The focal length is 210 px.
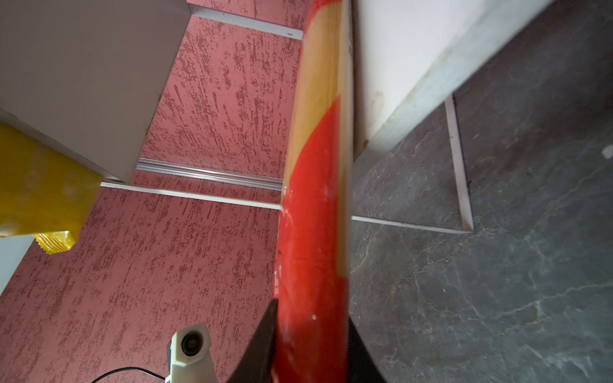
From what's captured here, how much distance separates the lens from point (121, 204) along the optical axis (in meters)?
0.757

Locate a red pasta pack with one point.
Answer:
(311, 231)

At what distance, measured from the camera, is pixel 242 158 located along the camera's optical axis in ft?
2.481

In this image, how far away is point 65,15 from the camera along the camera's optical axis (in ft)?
0.385

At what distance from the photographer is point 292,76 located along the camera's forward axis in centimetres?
45.8

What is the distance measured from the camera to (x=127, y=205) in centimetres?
75.7

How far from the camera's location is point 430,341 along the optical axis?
24.9cm

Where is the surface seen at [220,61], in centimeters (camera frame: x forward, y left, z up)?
(43.9, 16.8, 23.8)

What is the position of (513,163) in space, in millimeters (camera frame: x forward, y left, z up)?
(186, -182, 18)

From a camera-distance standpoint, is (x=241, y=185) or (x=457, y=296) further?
(x=241, y=185)

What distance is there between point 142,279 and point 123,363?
200 millimetres

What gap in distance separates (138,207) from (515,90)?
3.179ft

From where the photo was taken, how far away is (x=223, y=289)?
27.52 inches

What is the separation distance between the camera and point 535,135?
0.173m

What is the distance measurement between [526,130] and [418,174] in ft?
0.454

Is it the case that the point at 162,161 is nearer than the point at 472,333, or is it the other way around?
the point at 472,333

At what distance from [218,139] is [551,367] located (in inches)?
28.34

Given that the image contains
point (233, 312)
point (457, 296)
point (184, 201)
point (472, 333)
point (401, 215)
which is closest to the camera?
point (472, 333)
